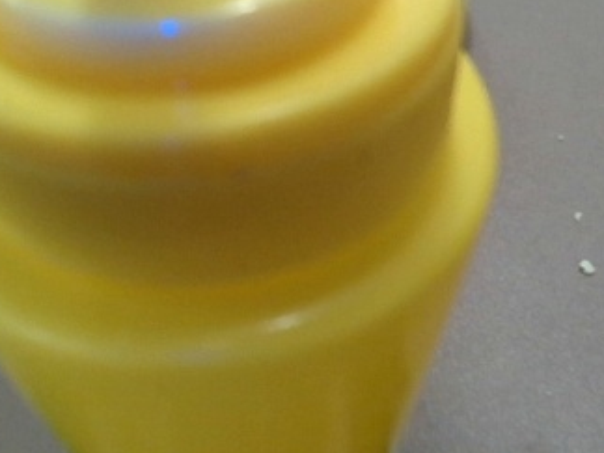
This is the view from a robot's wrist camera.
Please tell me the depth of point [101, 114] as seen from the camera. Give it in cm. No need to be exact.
Looks like 8cm.
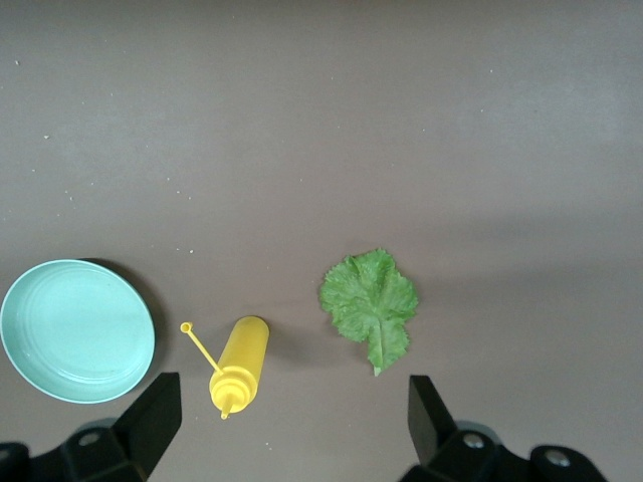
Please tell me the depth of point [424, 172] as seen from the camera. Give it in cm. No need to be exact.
Looks like 48cm.
